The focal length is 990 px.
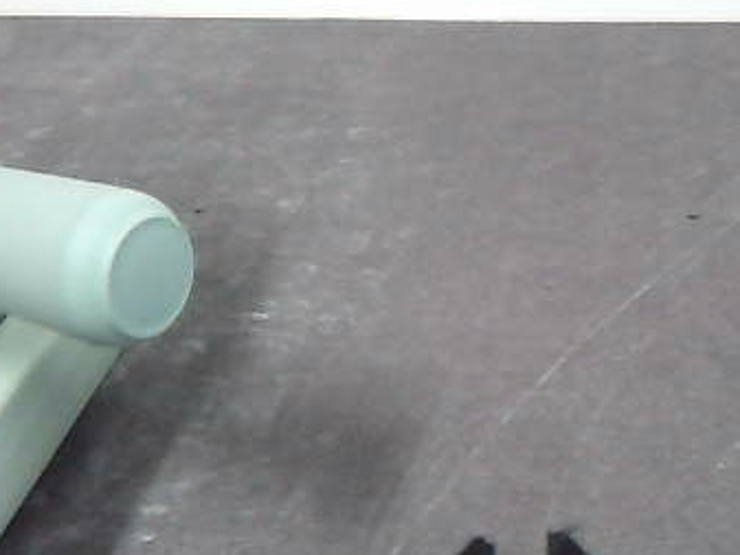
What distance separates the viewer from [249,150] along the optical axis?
1.712 feet

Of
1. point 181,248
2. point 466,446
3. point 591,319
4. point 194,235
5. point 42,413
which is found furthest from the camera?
point 194,235

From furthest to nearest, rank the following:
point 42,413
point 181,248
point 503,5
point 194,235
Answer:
point 503,5, point 194,235, point 42,413, point 181,248

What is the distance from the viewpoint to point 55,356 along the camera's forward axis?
11.17 inches

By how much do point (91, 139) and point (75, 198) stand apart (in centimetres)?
35.7

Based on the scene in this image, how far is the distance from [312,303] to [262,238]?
0.061 meters

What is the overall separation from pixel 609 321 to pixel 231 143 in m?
0.244

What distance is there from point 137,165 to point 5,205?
31.2 centimetres

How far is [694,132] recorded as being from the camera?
0.508m

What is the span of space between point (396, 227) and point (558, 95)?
0.175m

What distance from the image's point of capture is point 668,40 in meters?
0.636

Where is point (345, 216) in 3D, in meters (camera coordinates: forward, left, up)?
(0.452, 0.010, 0.027)

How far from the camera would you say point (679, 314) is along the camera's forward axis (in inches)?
14.29

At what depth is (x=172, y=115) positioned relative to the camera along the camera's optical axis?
566 millimetres

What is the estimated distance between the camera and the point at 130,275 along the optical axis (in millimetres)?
200

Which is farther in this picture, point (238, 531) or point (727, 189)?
point (727, 189)

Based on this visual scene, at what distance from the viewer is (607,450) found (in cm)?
30.2

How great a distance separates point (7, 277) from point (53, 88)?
1.421 feet

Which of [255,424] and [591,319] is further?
[591,319]

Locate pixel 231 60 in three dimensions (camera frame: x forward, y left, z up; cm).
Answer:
(64.1, 8.3, 13.4)

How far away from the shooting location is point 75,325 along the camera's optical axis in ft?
0.658

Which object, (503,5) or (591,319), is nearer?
(591,319)

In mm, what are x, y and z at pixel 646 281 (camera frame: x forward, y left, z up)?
(385, -110, -1)
